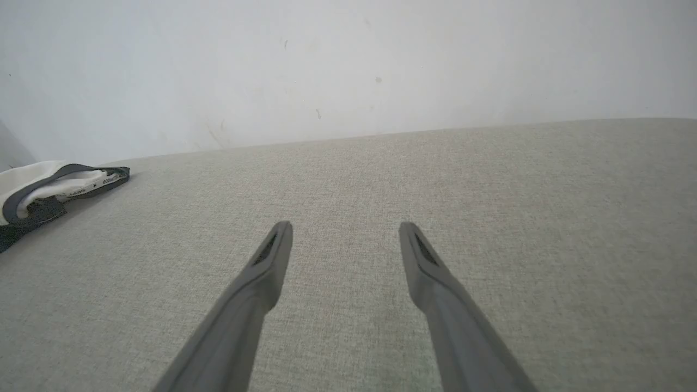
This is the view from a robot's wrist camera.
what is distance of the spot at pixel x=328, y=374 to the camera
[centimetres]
13 centimetres, roughly.
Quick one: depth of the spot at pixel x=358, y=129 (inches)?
21 inches or so.
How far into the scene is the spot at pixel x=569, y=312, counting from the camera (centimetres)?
13 centimetres or so.
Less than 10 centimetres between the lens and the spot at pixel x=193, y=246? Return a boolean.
false
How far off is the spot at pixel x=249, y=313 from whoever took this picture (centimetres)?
Its depth is about 7 centimetres.
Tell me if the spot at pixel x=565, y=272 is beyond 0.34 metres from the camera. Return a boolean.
false
